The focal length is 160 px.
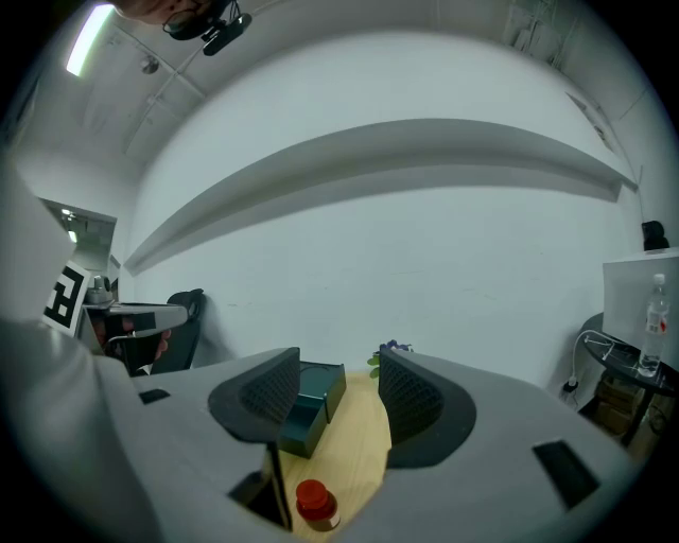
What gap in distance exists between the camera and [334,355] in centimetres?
51.9

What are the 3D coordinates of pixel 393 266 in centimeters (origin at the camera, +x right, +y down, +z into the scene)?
(17.7, -1.3, 49.2)

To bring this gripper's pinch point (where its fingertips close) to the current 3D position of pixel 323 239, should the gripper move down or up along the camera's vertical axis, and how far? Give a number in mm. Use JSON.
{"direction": "up", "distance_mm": 165}

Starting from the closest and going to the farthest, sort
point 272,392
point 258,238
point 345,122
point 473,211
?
1. point 272,392
2. point 345,122
3. point 473,211
4. point 258,238

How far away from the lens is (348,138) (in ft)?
1.396

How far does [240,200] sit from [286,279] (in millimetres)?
477

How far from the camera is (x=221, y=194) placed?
0.598m

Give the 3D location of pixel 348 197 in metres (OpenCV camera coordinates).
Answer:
(0.040, -0.263, 0.544)

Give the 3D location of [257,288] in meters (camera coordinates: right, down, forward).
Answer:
(-0.329, 0.075, 0.618)

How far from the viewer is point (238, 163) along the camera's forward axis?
0.488m

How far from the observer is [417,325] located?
458 millimetres

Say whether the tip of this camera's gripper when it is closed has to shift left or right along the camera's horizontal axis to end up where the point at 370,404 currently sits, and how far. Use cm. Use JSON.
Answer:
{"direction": "right", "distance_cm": 8.9}

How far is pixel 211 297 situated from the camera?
0.696 meters

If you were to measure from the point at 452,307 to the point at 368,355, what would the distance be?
313mm

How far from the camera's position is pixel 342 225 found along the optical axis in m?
0.543

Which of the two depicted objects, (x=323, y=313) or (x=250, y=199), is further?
(x=250, y=199)

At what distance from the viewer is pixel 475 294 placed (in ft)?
1.368

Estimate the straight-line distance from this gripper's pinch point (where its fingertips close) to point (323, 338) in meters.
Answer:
0.467

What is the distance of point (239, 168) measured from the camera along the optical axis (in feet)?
1.587

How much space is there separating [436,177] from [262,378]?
0.681 metres

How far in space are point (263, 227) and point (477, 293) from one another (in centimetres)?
83.3

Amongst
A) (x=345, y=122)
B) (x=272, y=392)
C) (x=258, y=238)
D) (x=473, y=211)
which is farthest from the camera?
(x=258, y=238)

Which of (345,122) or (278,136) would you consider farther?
(278,136)

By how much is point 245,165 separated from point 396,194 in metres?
0.551

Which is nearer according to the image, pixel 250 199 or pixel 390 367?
pixel 390 367

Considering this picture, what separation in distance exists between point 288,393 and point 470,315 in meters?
0.567

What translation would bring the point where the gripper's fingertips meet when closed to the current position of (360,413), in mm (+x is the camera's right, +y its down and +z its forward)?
(60, 278, 192)
